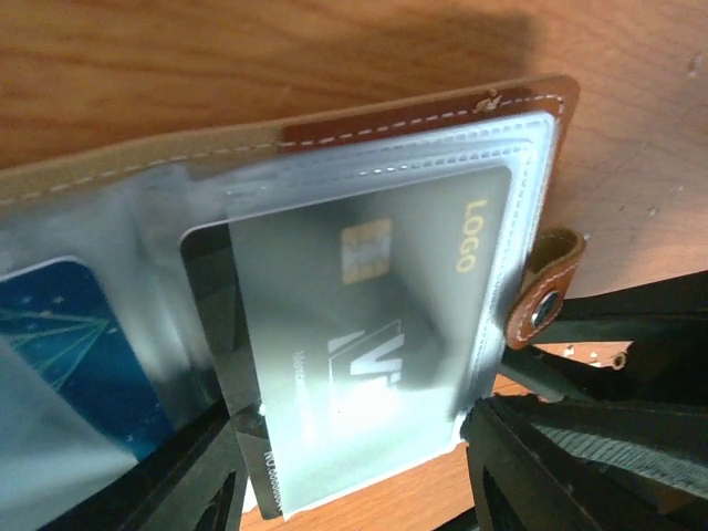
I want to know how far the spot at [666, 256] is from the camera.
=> 19.8 centimeters
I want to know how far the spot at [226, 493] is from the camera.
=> 8.6 centimeters
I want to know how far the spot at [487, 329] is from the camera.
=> 9.7 centimeters
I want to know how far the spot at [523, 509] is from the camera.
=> 7.0 centimeters
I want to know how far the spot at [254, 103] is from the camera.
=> 6.4 centimeters
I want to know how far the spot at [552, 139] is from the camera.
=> 7.6 centimeters
